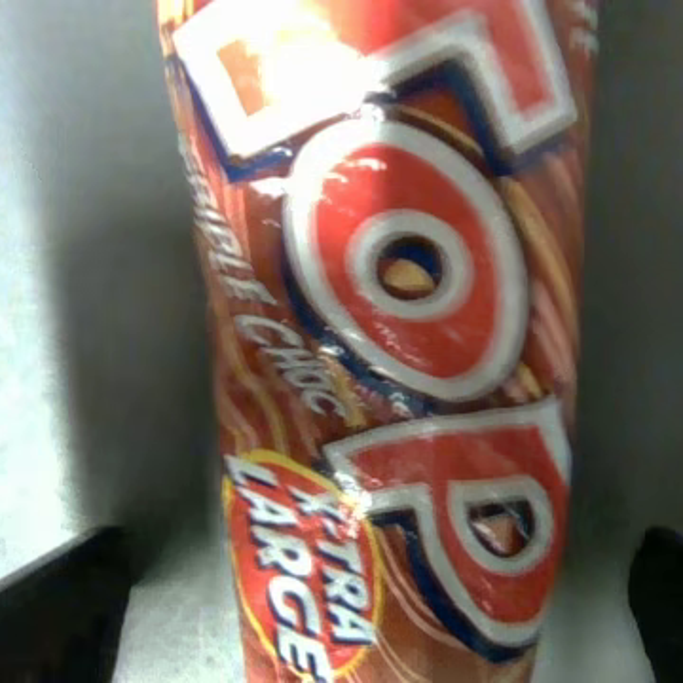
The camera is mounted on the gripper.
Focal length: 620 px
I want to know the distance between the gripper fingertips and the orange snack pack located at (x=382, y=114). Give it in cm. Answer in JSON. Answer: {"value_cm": 6.7}
